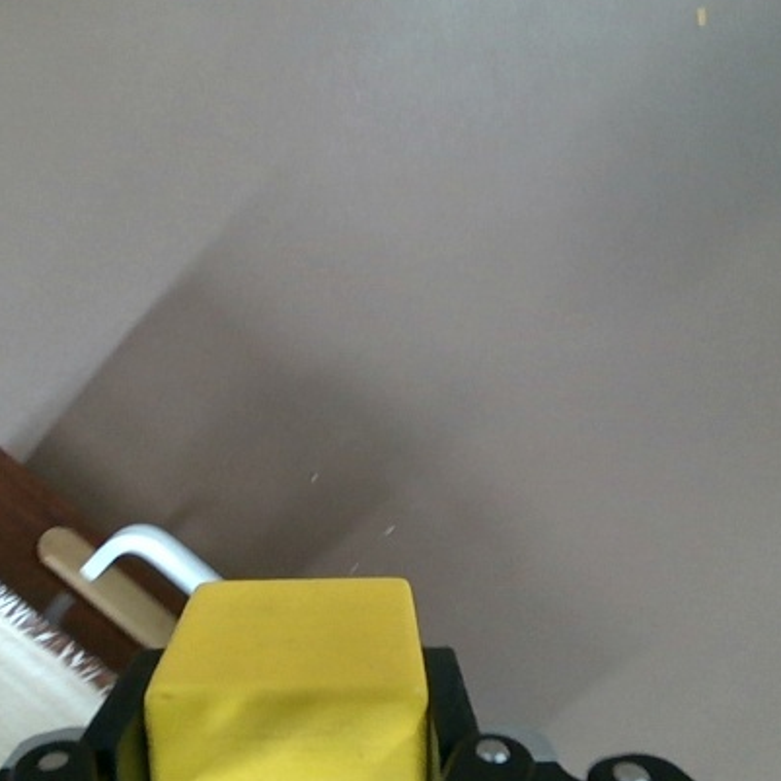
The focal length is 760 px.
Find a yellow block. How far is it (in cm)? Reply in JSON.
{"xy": [285, 704], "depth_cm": 12.9}
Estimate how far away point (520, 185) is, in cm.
39.2
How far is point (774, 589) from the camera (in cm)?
44.0
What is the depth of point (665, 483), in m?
0.428
